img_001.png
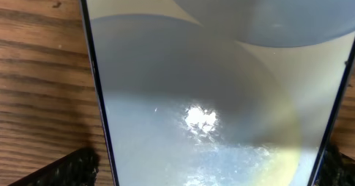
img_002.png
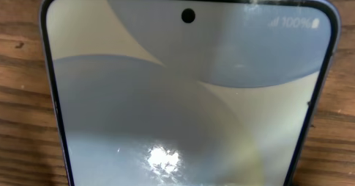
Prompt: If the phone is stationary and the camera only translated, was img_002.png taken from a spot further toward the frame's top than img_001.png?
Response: yes

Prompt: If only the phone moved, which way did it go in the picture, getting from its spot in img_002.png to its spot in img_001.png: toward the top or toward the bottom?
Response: toward the top

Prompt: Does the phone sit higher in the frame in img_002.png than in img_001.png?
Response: no

